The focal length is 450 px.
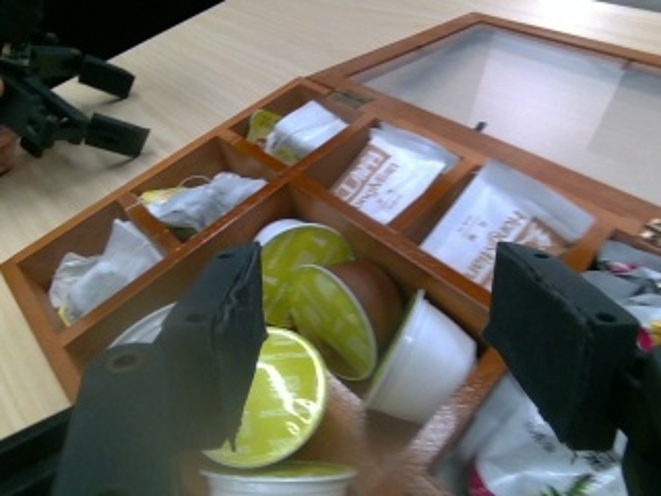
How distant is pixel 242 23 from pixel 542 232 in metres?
0.40

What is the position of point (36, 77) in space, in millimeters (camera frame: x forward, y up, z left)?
(318, 121, 208)

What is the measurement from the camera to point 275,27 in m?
0.45

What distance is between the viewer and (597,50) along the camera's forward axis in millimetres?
320

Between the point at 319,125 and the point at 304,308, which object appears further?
the point at 319,125

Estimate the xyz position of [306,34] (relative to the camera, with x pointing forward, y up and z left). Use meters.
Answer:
(0.430, 0.206, 0.023)

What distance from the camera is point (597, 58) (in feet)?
1.04

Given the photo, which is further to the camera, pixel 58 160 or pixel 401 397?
pixel 58 160

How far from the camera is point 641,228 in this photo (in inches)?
6.79

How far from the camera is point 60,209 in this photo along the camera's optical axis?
314mm

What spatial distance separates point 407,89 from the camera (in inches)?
11.94

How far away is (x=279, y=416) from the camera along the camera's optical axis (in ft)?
0.52

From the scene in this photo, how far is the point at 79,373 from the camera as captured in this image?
17.2cm

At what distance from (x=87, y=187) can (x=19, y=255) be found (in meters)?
0.12

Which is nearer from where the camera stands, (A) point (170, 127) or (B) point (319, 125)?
(B) point (319, 125)

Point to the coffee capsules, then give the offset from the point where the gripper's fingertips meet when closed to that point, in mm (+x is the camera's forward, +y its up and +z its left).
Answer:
(335, 311), offset (69, -19, 9)

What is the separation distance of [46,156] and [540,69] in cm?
38.4

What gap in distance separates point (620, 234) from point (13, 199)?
0.38 metres
